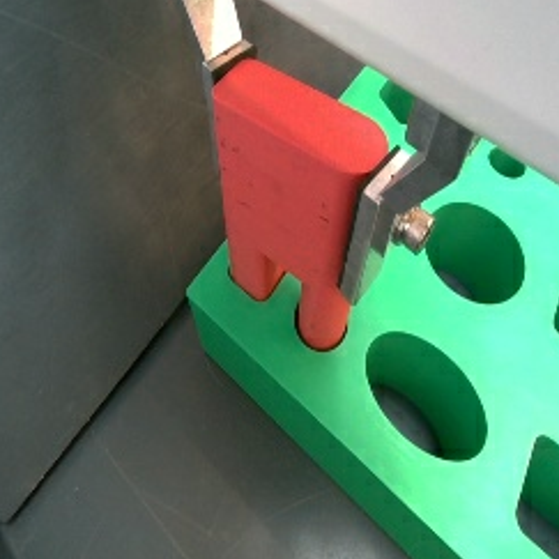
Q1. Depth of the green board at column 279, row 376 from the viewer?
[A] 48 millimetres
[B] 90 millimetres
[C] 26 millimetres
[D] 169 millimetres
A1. [D]

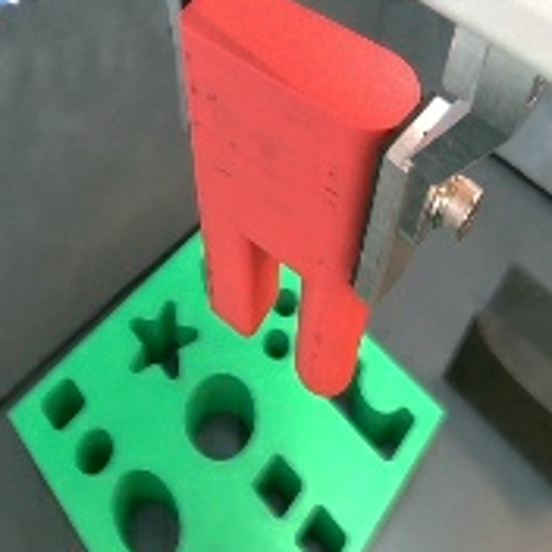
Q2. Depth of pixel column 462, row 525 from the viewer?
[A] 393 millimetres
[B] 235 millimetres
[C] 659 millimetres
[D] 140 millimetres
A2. [A]

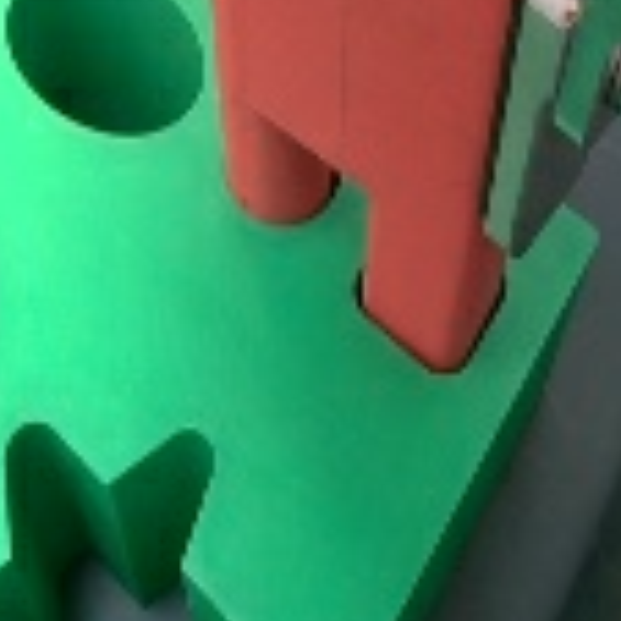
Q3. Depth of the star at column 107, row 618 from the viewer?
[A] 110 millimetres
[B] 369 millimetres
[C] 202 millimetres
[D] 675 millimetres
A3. [C]

